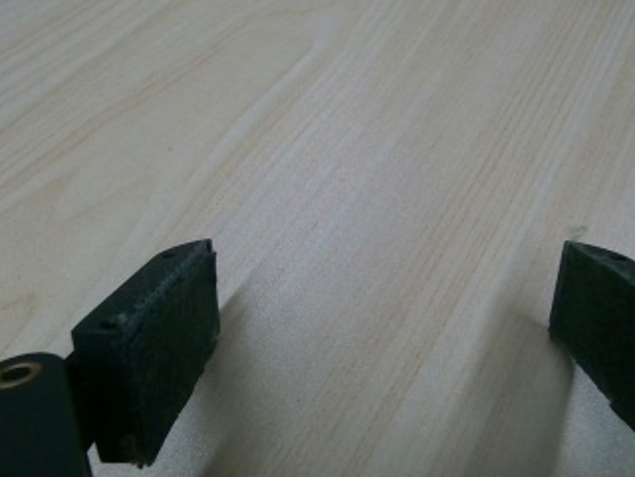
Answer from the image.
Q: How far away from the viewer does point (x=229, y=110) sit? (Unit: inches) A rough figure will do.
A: Approximately 5 in
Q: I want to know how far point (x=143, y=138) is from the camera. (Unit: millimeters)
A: Approximately 133 mm
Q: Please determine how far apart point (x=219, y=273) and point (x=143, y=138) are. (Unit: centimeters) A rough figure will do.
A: Approximately 5 cm
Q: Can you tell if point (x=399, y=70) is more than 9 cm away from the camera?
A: Yes
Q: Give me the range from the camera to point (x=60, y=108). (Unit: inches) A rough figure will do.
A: Approximately 6 in
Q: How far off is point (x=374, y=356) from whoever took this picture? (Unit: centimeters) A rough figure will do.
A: Approximately 10 cm
